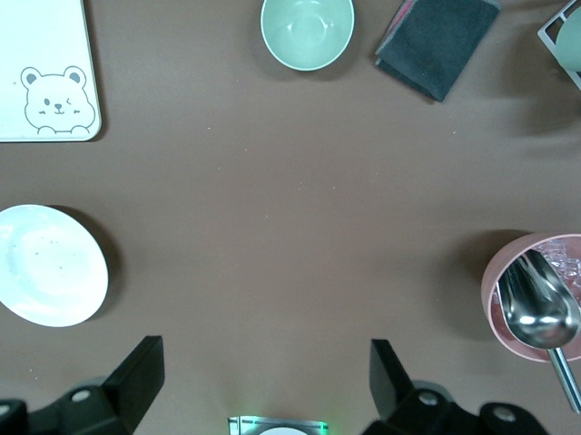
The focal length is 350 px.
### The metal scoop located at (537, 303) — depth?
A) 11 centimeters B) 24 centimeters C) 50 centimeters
C)

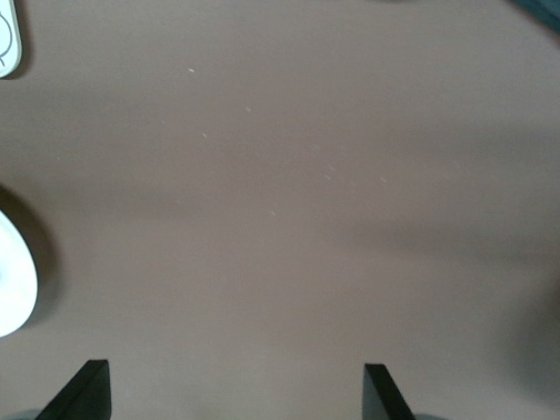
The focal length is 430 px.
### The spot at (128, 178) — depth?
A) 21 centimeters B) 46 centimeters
B)

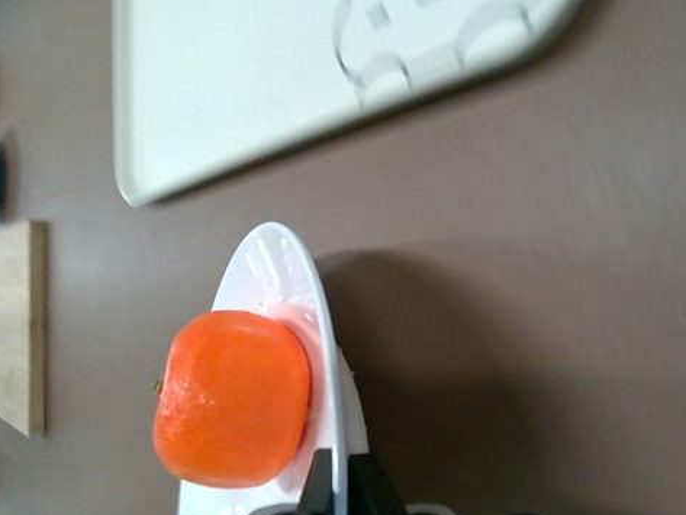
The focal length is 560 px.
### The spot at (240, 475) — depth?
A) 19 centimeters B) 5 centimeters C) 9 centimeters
A)

